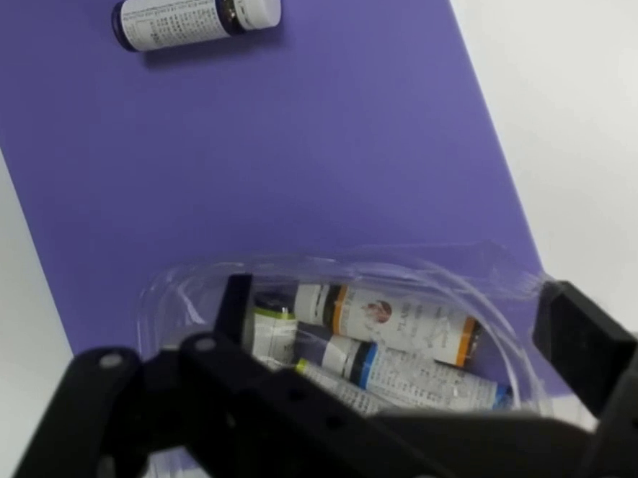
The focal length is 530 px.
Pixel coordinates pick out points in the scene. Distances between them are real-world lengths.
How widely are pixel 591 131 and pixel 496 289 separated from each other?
0.243 feet

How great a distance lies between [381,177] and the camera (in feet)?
0.79

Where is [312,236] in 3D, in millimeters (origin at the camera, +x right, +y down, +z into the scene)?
(-3, -1, 256)

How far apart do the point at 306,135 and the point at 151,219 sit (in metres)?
0.10

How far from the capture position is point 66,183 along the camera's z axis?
298 millimetres

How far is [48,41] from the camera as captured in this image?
289 millimetres

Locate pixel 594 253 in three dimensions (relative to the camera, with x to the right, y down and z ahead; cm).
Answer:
(11.2, 0.6, 22.0)

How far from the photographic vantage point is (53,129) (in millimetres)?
295

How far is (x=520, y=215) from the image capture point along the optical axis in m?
0.23

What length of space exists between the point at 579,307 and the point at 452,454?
0.235ft

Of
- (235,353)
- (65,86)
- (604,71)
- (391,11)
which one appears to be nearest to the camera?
(235,353)

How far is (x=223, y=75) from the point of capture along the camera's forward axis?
258 mm

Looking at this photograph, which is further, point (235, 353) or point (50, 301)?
point (50, 301)

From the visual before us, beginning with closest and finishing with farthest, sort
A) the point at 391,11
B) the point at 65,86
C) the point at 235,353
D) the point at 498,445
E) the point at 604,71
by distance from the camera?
the point at 498,445 < the point at 235,353 < the point at 604,71 < the point at 391,11 < the point at 65,86

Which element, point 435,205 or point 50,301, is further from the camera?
point 50,301

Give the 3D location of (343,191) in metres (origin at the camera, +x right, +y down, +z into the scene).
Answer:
(0.011, -0.022, 0.248)

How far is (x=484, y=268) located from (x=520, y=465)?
0.15m

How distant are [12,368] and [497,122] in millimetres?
320

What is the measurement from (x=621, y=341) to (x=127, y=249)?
0.24 metres

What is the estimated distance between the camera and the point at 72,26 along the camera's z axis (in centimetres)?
28.2

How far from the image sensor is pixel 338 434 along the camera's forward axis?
8.3 centimetres

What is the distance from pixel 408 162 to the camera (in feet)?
0.78

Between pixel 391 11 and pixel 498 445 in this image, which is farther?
pixel 391 11
